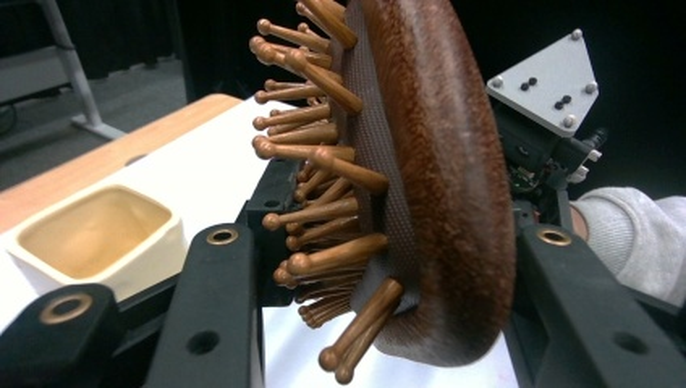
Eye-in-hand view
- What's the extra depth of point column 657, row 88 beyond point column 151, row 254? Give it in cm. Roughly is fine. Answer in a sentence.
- Taking point column 151, row 254 as the reference, point column 657, row 88 is farther away by 39 cm.
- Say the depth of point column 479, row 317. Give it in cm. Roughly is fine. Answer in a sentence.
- Looking through the camera, point column 479, row 317 is about 6 cm away.
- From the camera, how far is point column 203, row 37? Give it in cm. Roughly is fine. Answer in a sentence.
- The distance from the camera to point column 203, row 37 comes out to 134 cm.
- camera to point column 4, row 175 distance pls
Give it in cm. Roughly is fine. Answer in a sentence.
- Measured from the camera, point column 4, row 175 is 135 cm away.
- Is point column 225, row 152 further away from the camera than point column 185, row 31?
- No
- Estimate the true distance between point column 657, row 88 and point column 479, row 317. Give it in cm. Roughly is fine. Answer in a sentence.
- Between point column 657, row 88 and point column 479, row 317, the distance is 79 cm.
